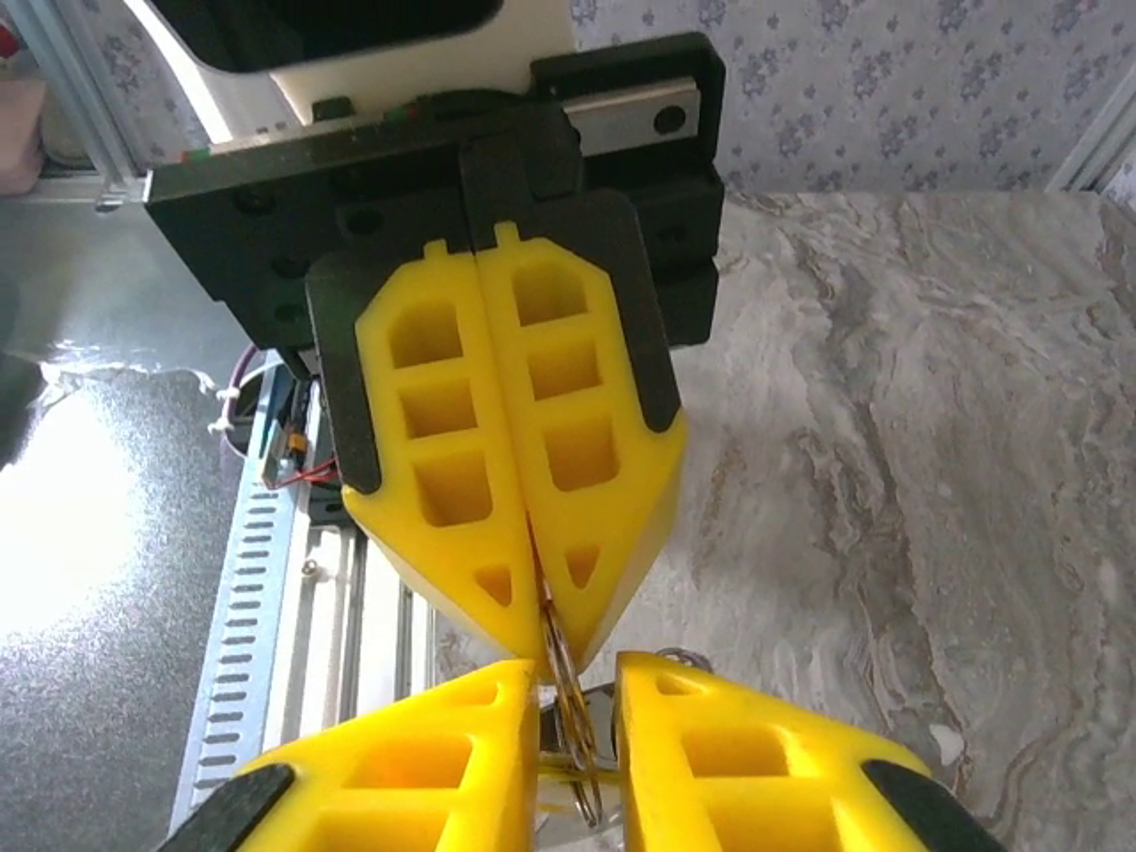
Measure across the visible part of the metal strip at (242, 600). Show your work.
Physical span: about 3.9 cm
Opposite edges: (218, 595), (279, 608)
Apparent span = sqrt((279 - 218)^2 + (608 - 595)^2) = 62 px
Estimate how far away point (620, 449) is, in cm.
9.9
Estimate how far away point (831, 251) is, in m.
0.66
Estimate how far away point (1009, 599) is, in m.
0.45
